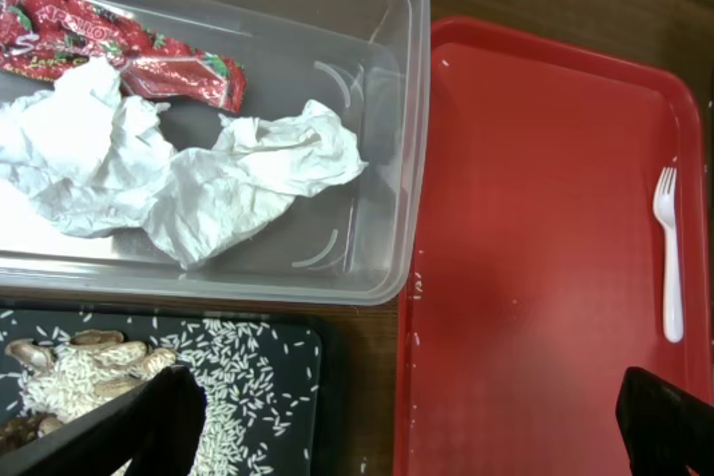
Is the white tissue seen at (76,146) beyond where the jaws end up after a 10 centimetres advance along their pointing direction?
Yes

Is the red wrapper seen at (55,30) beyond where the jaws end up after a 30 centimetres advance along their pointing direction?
No

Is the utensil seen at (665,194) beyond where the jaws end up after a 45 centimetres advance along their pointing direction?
No

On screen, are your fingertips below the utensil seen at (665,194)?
Yes.

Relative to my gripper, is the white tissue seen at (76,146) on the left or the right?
My answer: left.

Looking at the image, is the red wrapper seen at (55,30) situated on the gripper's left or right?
Easy: left.

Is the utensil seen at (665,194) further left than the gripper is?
No

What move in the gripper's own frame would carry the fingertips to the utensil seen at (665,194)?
The TCP reaches the utensil seen at (665,194) after a tool-frame translation of 23.5 centimetres to the right, 6.8 centimetres down and 30.6 centimetres forward.

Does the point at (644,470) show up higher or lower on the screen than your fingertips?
In the 2D image, the point at (644,470) appears lower than the fingertips.

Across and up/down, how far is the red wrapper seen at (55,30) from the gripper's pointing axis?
Move 20.5 centimetres to the left and 7.0 centimetres up.

